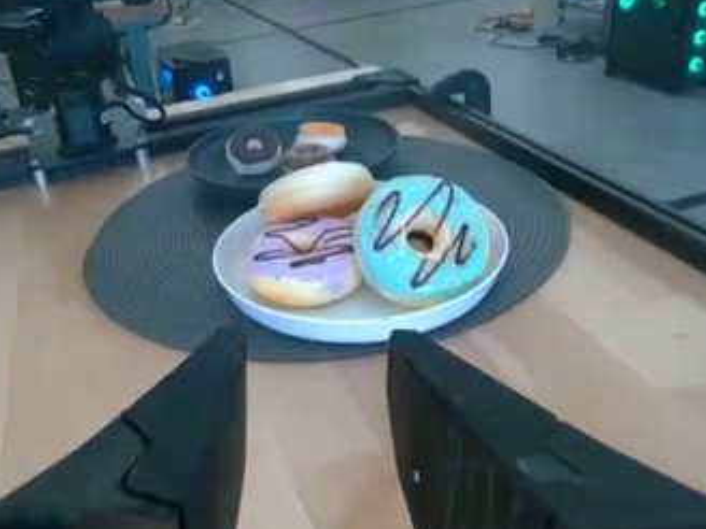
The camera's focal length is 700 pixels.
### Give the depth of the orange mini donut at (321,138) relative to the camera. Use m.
About 0.656 m

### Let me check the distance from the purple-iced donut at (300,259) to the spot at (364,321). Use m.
About 0.067 m

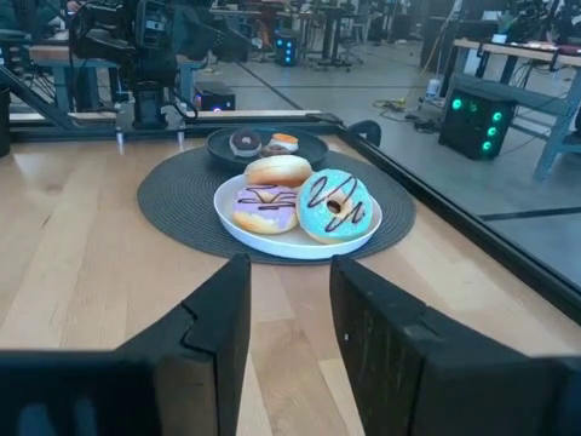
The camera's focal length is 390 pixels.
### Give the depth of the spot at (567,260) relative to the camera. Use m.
About 2.190 m

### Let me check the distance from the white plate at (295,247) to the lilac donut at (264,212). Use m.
About 0.058 m

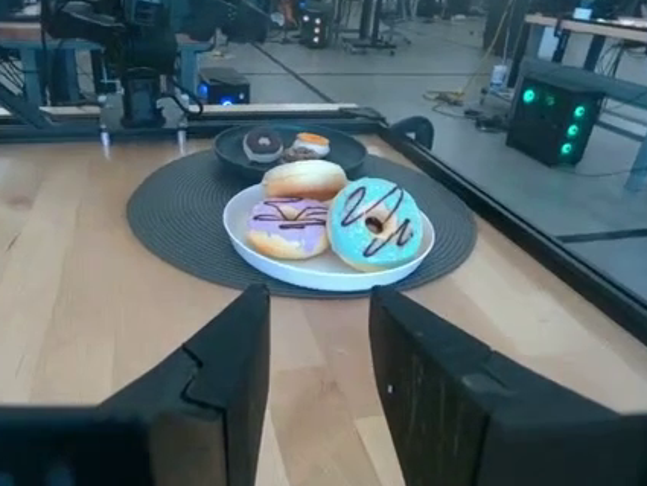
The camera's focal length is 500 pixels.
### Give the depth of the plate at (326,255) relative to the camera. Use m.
About 0.437 m

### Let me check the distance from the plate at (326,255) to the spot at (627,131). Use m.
About 3.940 m

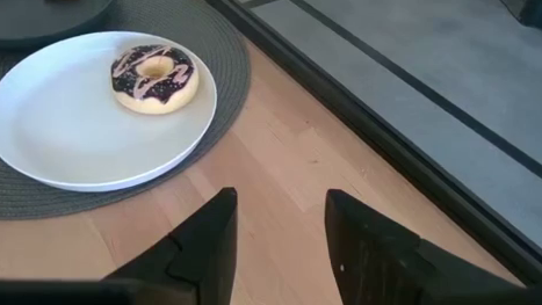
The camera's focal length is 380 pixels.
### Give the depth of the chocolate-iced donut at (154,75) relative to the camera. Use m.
About 0.346 m

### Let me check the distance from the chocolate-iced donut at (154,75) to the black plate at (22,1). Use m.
About 0.234 m

